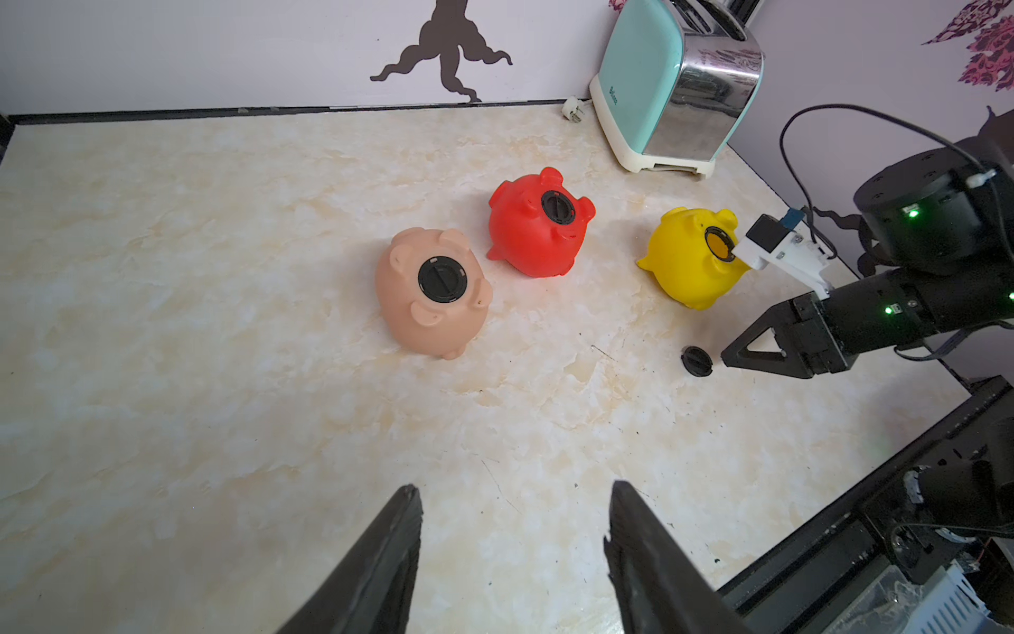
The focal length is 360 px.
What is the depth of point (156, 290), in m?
0.36
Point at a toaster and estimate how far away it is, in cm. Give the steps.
Location: (636, 72)
Endpoints: (603, 57), (744, 117)
Apparent span = sqrt((744 - 603)**2 + (117 - 57)**2) = 153 px
Real span ~ 26.8 cm
Distance = focal length * real span / apparent span = 360 * 26.8 / 153 = 63.1 cm
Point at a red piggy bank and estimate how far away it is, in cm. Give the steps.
Location: (522, 241)
Endpoints: (490, 200), (583, 241)
Apparent span = sqrt((583 - 490)**2 + (241 - 200)**2) = 102 px
Real span ~ 11.5 cm
Distance = focal length * real span / apparent span = 360 * 11.5 / 102 = 40.6 cm
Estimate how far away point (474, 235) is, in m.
0.48
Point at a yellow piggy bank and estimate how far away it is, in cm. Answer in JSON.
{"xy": [681, 262], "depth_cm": 43.6}
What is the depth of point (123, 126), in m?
0.46
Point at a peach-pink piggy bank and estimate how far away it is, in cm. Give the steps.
Location: (405, 313)
Endpoints: (384, 317), (481, 268)
Apparent span = sqrt((481 - 384)**2 + (317 - 268)**2) = 109 px
Real span ~ 9.8 cm
Distance = focal length * real span / apparent span = 360 * 9.8 / 109 = 32.4 cm
